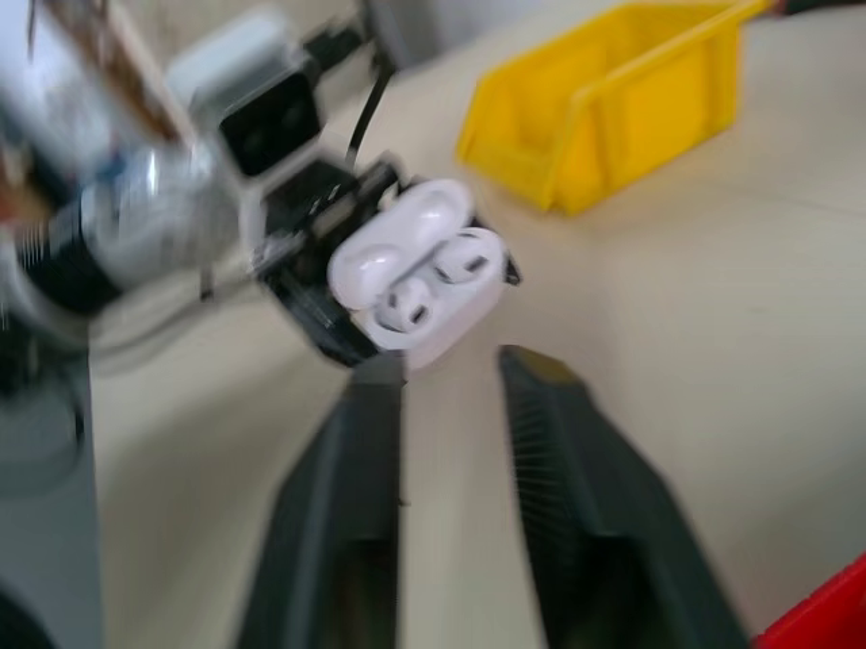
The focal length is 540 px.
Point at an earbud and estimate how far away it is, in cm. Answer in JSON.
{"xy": [403, 311], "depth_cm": 17.7}
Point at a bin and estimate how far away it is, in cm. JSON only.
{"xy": [597, 107], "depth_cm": 31.8}
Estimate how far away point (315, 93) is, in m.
0.218
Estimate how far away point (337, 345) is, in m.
0.199
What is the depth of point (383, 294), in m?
0.182
